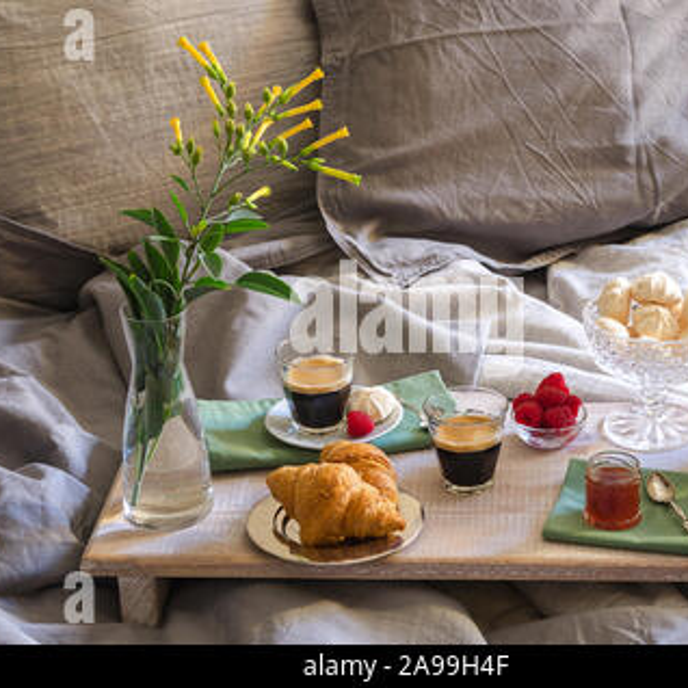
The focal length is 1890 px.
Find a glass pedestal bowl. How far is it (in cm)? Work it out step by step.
Pixel: (654, 381)
Endpoints: (652, 340), (656, 451)
Size in pixels = √((656 − 652)² + (451 − 340)²) = 111 px
Real size ≈ 10.0 cm
Distance = focal length × real size ÷ size in pixels = 1890 × 10.0 ÷ 111 = 170.3 cm
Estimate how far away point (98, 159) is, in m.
2.178
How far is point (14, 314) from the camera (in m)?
2.143
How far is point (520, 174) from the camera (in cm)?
225.6
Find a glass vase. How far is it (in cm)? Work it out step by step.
Pixel: (163, 431)
Endpoints: (152, 321), (169, 528)
Size in pixels = √((169 − 152)² + (528 − 321)²) = 208 px
Real size ≈ 17.8 cm
Distance = focal length × real size ÷ size in pixels = 1890 × 17.8 ÷ 208 = 161.7 cm
